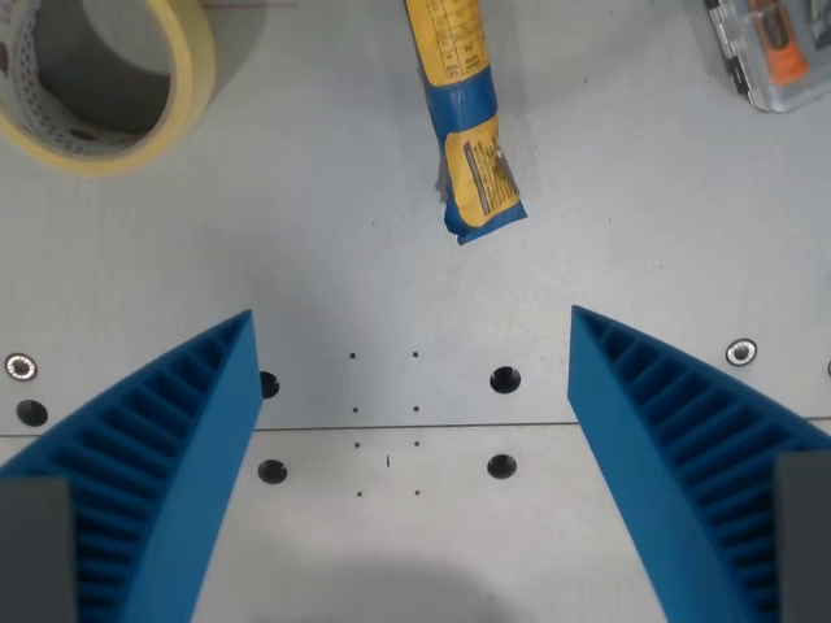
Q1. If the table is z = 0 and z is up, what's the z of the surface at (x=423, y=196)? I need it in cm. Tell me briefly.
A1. The surface at (x=423, y=196) is 0.0 cm above the table.

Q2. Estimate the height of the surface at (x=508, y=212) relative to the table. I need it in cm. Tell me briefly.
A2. Relative to the table, the height of the surface at (x=508, y=212) is 2.3 cm.

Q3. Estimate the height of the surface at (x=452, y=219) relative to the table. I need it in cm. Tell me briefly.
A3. The surface at (x=452, y=219) is 2.5 cm above the table.

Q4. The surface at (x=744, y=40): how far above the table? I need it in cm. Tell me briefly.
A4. Relative to the table, the height of the surface at (x=744, y=40) is 1.7 cm.

